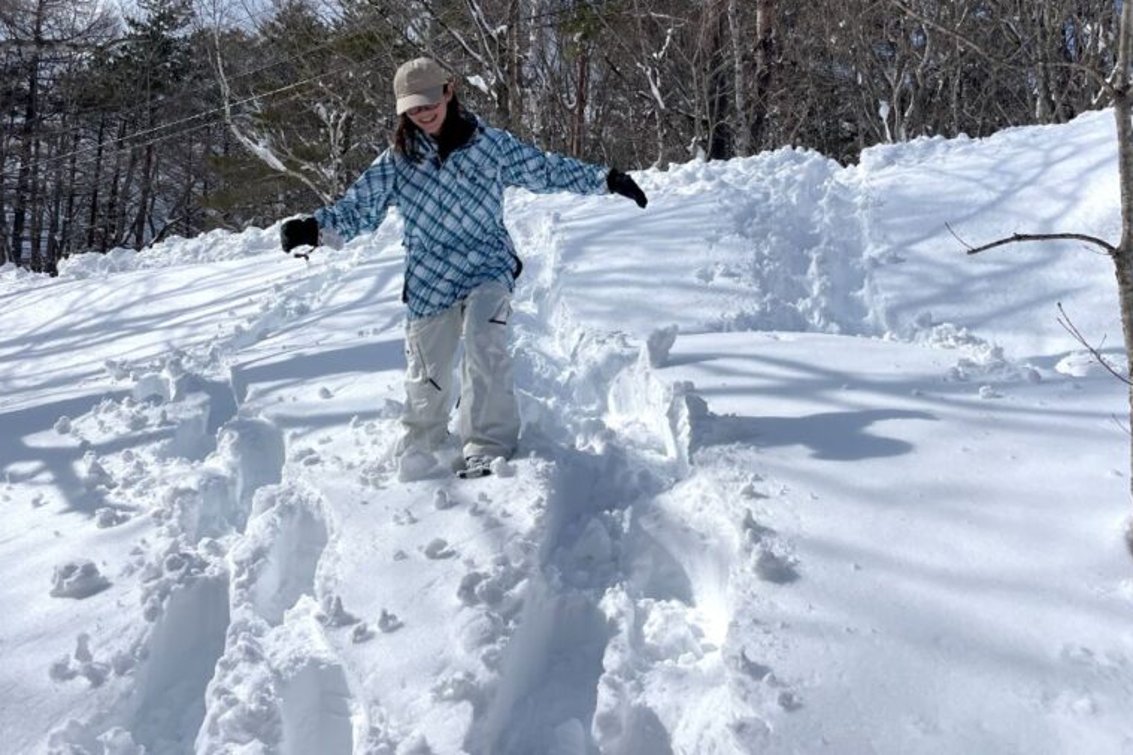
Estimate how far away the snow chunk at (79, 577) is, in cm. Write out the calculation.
Endpoints: (51, 582), (110, 582)
Actual size ≈ 18.4 cm
Size in the image = 110 − 51 = 59 px
Focal length ≈ 860 px
Depth = focal length × actual size / size in the image = 860 × 18.4 / 59 = 268.2 cm
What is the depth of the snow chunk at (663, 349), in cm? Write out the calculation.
Endpoints: (671, 324), (654, 368)
Actual size ≈ 21.8 cm
Size in the image = √((671 − 654)² + (368 − 324)²) = 47 px
Depth = focal length × actual size / size in the image = 860 × 21.8 / 47 = 398.9 cm
